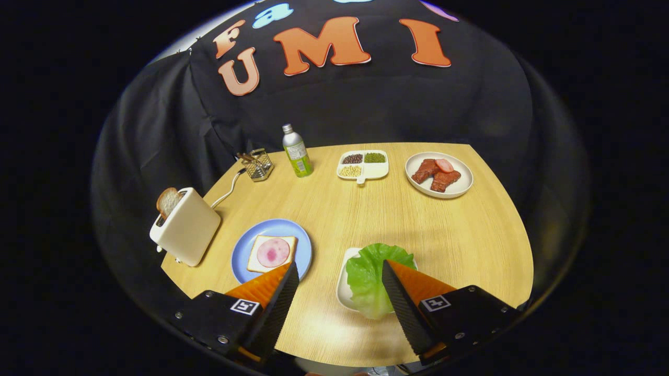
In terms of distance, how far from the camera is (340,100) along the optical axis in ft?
1.884

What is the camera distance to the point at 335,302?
245 mm

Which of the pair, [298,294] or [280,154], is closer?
[298,294]

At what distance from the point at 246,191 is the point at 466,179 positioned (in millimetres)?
721

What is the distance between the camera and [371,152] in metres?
0.562

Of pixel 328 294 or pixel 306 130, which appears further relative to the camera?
pixel 306 130

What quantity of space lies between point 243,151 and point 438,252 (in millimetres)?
1233

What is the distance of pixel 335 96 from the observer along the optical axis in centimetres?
56.8

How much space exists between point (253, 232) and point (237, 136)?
91.8 cm

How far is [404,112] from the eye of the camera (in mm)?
540

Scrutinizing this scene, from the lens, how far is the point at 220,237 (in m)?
0.415

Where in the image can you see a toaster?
(185,227)

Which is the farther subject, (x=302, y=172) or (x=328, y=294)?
(x=302, y=172)

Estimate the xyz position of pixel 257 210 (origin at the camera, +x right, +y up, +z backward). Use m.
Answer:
(-0.247, -0.055, -0.479)

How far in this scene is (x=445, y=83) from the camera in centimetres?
39.6

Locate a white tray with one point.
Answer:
(342, 290)

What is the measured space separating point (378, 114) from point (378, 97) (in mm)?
79

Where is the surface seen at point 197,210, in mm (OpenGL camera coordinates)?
(-394, -51, -356)

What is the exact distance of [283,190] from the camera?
1.728ft
